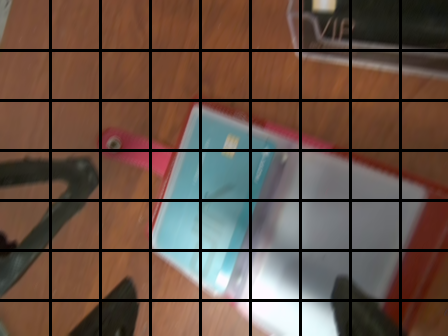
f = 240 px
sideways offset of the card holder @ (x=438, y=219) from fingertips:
right: 90 mm
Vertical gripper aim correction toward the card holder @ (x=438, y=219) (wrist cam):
up
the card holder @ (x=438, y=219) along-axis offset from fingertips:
18 mm
